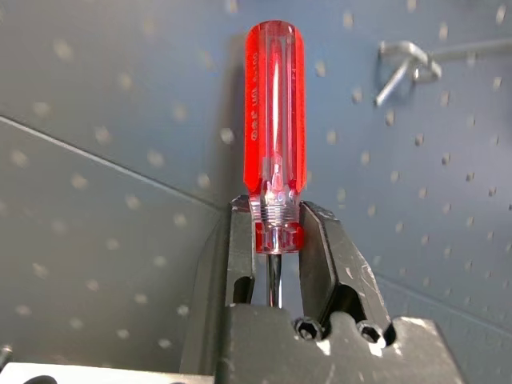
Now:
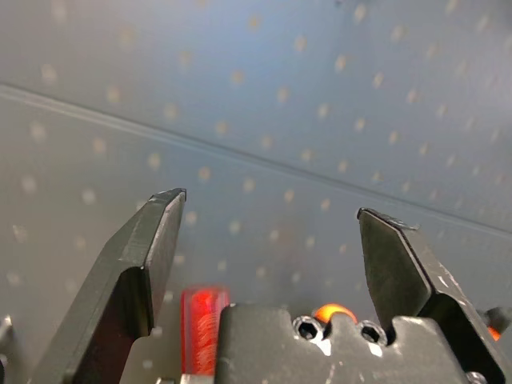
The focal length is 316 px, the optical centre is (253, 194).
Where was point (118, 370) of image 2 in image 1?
on the gripper
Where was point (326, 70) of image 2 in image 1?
[351, 162]
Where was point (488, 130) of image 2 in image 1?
[485, 230]
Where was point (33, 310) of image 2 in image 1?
[36, 344]
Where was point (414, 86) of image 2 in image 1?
[426, 185]
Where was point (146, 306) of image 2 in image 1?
on the gripper
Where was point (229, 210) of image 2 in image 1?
hidden
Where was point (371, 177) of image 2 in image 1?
[374, 260]
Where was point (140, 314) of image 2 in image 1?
on the gripper
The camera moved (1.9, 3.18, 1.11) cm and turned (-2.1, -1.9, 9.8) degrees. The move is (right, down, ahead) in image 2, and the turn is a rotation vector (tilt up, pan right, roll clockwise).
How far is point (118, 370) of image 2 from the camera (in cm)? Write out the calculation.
Same point in image 1: it moves with the camera, so can't triangulate
Depth ≈ 7.7 cm
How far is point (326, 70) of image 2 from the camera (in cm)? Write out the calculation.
Same point in image 1: (351, 162)
Lens distortion: small
Corrected for the turn = (351, 162) rotated by (2.1, 1.9, -9.8) degrees = (355, 132)
Disparity in y = 132 - 70 = 62 px
Pixels from centre = 132 - 194 = -62 px
Depth = (focal length × move down - pixels from centre × move ahead) / disparity = (316 × 3.18 - (-62) × 1.11) / 62 = (1004.88 - (-68.82)) / 62 = 1073.7 / 62 = 17.3 cm
